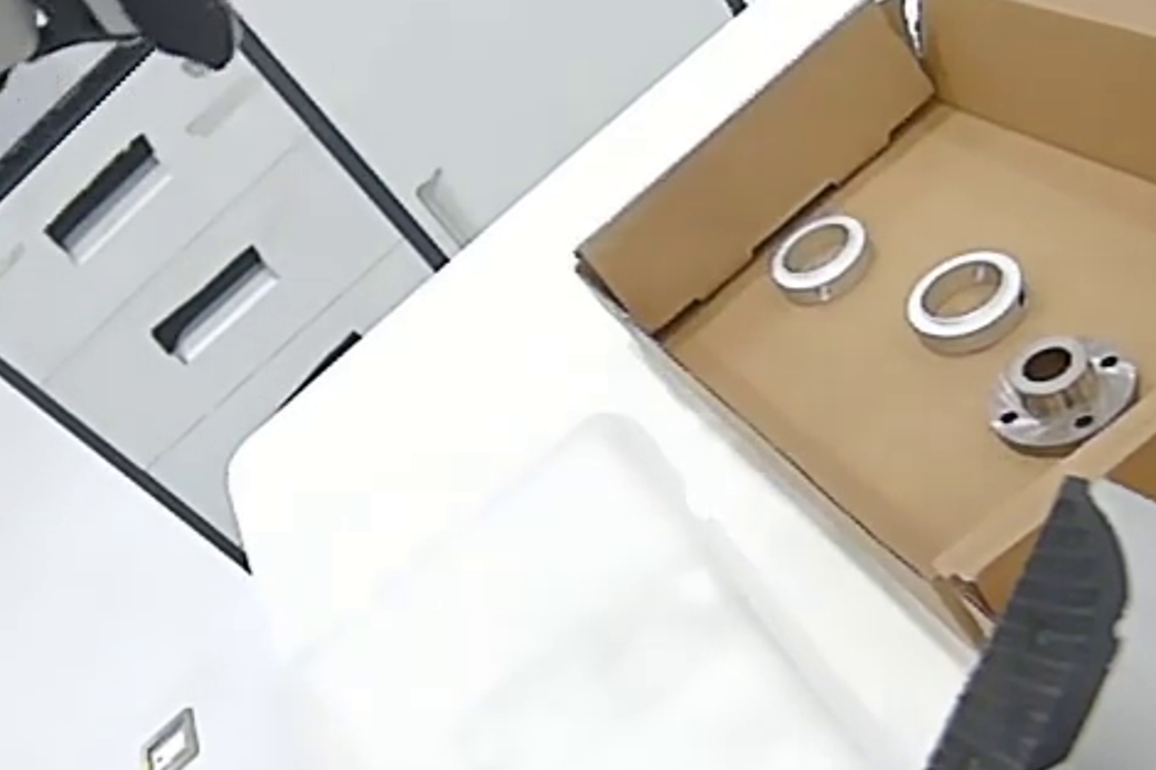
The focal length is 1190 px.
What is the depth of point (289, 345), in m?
1.112
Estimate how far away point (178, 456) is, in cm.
114.0
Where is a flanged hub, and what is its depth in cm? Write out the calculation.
Pixel: (1061, 394)
Edges: (1000, 435), (1118, 350)
Size in pixels = sqrt((1118 - 1000)**2 + (435 - 350)**2) = 145 px
Physical size ~ 5.8 cm
Depth = focal length * physical size / size in pixels = 1190 * 5.8 / 145 = 47.6 cm
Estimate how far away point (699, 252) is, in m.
0.632
